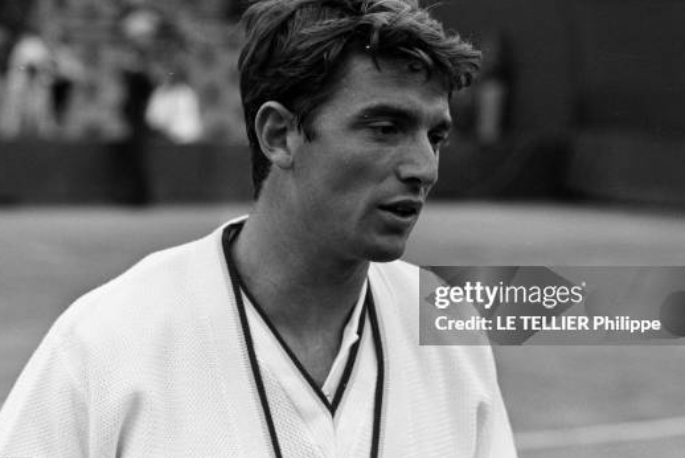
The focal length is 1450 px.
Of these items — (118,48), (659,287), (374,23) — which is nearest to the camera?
(374,23)

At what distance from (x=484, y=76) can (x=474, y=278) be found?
22.1m

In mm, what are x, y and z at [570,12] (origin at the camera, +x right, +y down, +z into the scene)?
(4015, -3805, 25393)

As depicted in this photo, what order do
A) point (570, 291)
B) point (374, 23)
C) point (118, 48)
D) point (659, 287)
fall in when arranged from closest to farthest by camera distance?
point (374, 23), point (570, 291), point (659, 287), point (118, 48)

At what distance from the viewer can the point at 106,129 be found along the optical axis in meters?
21.8

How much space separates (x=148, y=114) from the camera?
20.3 m

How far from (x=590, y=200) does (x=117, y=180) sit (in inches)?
317

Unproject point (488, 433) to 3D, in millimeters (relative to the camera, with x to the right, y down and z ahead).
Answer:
(265, 370, 2624)

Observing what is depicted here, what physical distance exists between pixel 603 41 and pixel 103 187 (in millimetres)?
9654

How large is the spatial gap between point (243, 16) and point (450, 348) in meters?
0.71

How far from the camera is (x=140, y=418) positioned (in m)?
2.30

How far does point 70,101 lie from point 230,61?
3213mm

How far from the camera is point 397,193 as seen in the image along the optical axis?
2417mm

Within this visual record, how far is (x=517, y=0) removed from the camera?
25534 millimetres

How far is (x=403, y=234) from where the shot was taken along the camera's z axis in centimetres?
243

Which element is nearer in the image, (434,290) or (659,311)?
(434,290)

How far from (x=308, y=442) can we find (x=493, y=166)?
69.3 feet

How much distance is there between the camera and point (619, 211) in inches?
888

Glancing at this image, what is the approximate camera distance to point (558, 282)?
3.82 m

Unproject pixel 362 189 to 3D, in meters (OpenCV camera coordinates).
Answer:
(0.03, -0.07, 2.43)

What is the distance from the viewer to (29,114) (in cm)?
2050

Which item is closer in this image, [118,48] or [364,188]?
[364,188]

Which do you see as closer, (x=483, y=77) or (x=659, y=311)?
(x=659, y=311)
